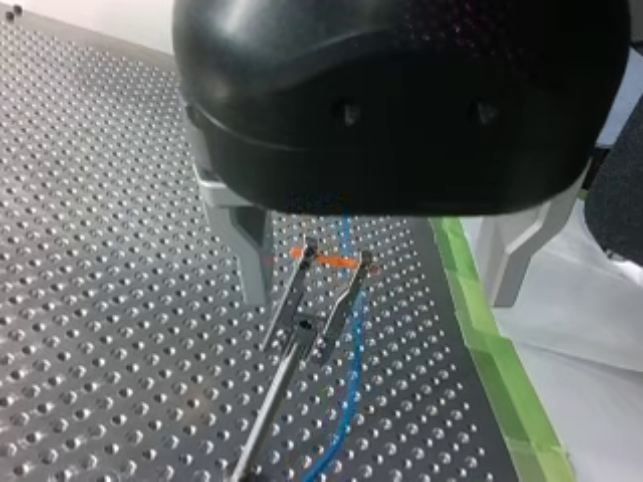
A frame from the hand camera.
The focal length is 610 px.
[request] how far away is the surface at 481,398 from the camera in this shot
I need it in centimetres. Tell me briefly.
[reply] Estimated at 47 cm.
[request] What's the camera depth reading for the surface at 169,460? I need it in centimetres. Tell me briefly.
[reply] 34 cm or so.
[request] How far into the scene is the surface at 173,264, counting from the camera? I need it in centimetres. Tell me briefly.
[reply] Approximately 48 cm.
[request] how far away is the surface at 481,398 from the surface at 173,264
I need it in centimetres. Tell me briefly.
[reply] I'd say 26 cm.
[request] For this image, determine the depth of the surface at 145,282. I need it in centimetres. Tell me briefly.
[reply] Looks like 45 cm.
